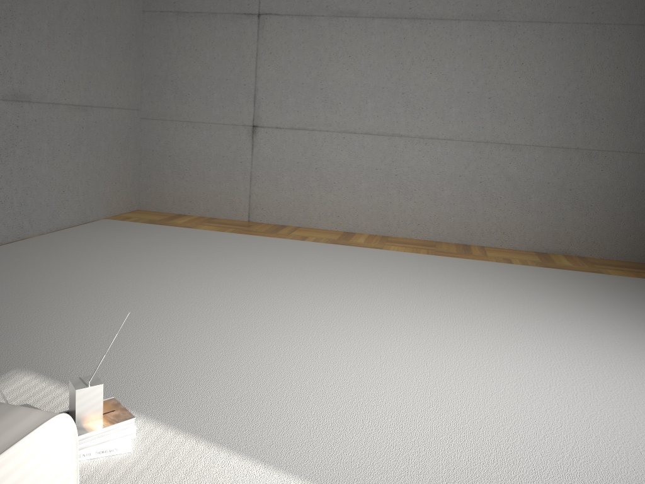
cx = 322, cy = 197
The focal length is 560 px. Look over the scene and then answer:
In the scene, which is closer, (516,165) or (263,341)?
(263,341)

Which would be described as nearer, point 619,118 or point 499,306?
point 499,306

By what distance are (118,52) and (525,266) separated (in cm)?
470

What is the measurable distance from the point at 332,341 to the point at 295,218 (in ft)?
10.9

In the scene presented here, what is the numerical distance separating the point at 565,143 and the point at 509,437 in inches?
162

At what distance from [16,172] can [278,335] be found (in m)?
3.03

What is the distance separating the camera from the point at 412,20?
578 centimetres

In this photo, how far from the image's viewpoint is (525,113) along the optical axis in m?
5.65

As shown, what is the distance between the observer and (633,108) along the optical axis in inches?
214

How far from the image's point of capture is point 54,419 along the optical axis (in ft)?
3.81

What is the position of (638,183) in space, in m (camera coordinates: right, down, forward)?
(3.13, -0.14, 5.51)

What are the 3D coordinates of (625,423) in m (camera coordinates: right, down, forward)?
(1.27, 0.95, 2.34)

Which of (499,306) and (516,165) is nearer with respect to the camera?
(499,306)

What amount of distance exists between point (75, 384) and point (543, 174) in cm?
496

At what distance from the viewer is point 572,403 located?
8.20ft

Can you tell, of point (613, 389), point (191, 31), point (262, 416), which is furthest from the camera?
point (191, 31)

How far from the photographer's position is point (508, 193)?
5.78 metres

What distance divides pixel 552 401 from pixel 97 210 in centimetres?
487

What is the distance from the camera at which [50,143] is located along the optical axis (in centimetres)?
509

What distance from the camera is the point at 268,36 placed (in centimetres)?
611

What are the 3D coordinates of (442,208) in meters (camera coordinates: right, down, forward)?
(1.28, 0.12, 5.94)

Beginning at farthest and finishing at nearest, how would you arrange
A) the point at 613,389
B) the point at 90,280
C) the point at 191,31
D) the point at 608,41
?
the point at 191,31, the point at 608,41, the point at 90,280, the point at 613,389

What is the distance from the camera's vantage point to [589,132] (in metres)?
5.55
